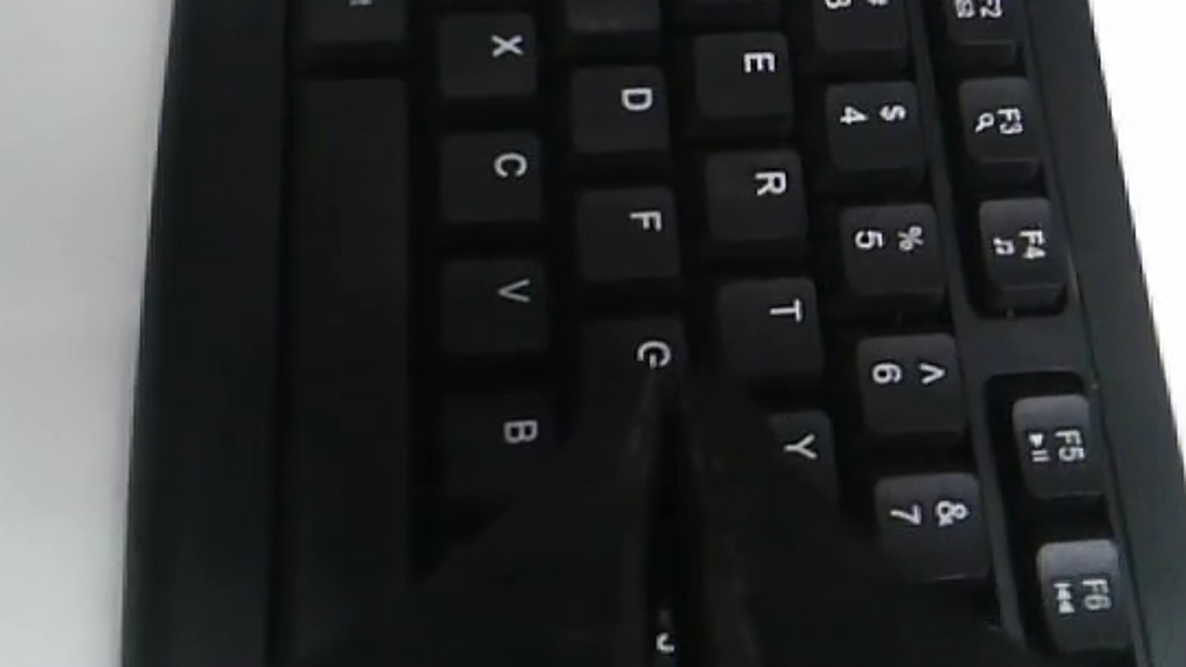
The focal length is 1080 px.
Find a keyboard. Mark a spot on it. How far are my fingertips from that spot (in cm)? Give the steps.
Where the fingertips would meet: at (669, 497), depth: about 12.0 cm
Keyboard: at (609, 42), depth: about 16.2 cm
Ahead = object depth - fingertip depth = 16.2 - 12.0 = 4.2 cm
Right of the fingertips: about -0.8 cm
Down from the fingertips: about -5.7 cm
Straight-line distance = sqrt(ahead^2 + right^2 + down^2) = sqrt(4.2^2 + (-0.8)^2 + (-5.7)^2) = 7.1 cm
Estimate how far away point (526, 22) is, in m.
0.162
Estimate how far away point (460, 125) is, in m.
0.159
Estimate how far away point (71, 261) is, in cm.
16.6
